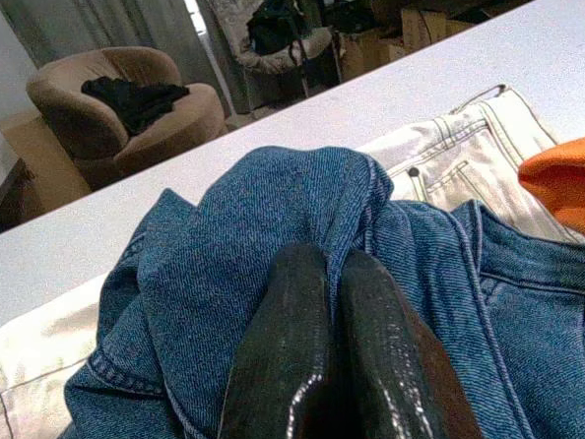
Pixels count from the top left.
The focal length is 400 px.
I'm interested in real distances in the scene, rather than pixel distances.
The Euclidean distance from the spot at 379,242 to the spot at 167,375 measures 6.7 centimeters.
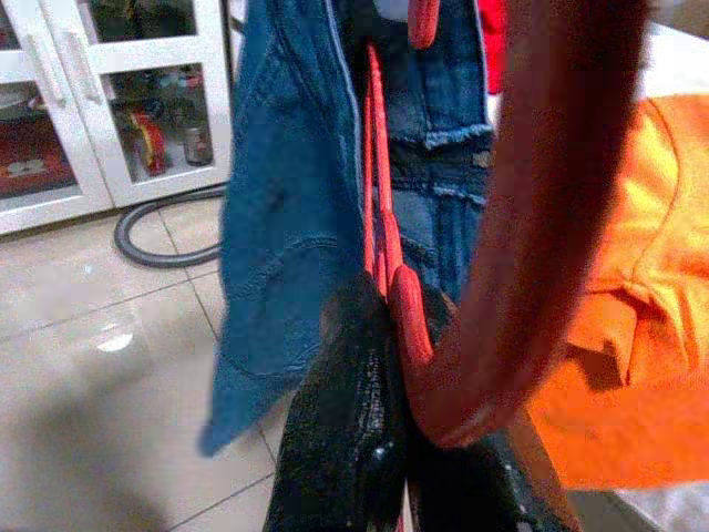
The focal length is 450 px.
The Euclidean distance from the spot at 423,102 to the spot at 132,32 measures 108.2 centimeters.
